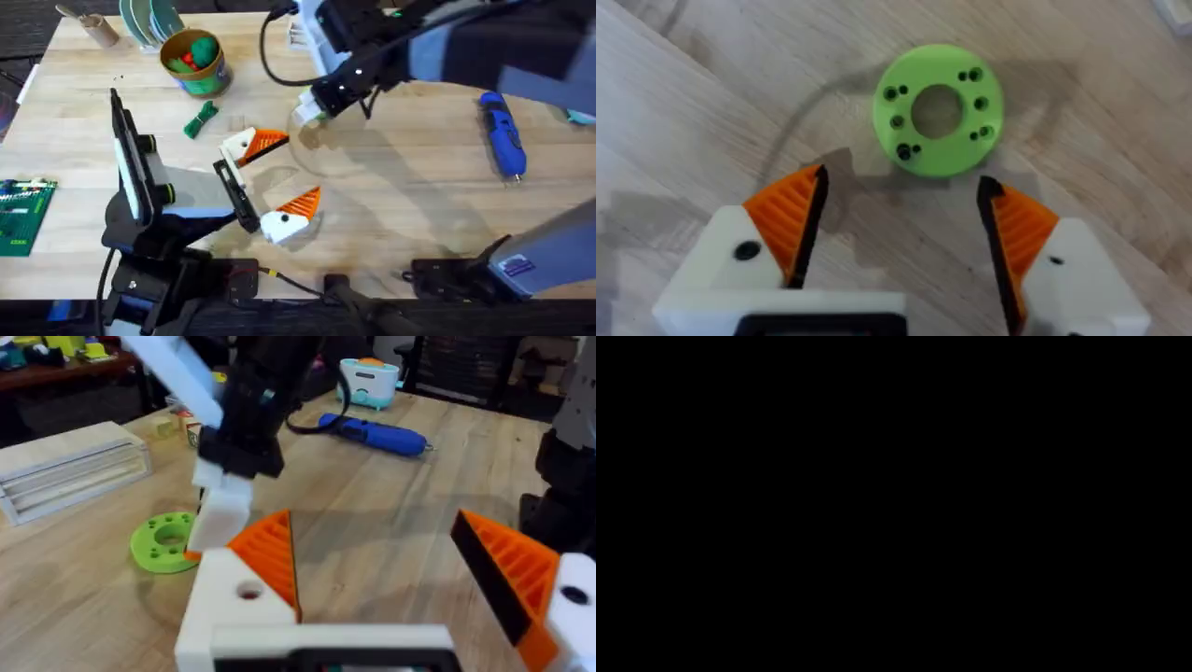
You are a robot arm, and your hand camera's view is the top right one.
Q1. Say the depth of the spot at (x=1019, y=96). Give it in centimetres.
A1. Somewhere near 24cm.

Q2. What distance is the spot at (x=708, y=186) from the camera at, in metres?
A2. Looks like 0.25m.

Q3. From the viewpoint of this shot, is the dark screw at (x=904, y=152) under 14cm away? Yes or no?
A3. no

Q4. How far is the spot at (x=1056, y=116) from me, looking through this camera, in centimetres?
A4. That's 25cm.

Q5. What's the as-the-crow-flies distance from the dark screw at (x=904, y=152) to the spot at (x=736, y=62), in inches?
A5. Roughly 5in.

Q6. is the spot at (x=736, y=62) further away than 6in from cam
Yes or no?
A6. yes

